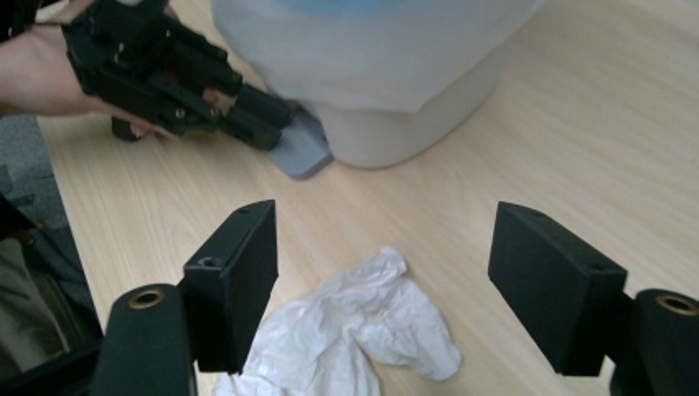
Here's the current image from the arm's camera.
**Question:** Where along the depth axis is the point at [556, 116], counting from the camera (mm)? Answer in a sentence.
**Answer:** The camera is separated from the point at [556, 116] by 279 mm.

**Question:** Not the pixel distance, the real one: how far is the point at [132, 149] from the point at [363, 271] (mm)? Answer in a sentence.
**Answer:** The point at [132, 149] and the point at [363, 271] are 232 mm apart.

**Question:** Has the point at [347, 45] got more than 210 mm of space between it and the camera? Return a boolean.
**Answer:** False

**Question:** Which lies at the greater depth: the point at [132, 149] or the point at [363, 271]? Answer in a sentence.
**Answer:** Between the point at [132, 149] and the point at [363, 271], the object deeper in the scene is the point at [132, 149].

